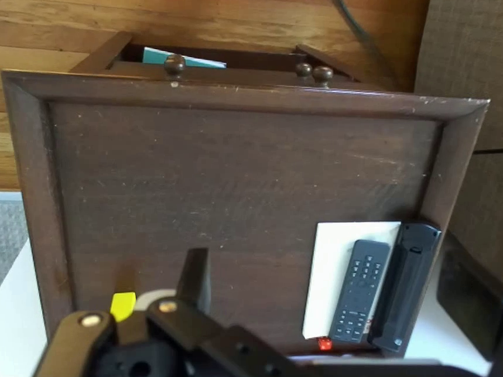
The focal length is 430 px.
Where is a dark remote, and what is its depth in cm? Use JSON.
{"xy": [360, 292], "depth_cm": 55.5}
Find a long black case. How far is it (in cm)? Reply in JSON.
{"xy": [406, 287], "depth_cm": 53.8}
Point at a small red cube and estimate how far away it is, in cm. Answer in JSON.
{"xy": [325, 344], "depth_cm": 60.4}
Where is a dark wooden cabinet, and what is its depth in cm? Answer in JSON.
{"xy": [226, 194], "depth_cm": 49.9}
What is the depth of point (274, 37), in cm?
108.0
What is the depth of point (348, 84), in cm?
58.2
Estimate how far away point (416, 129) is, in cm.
48.1
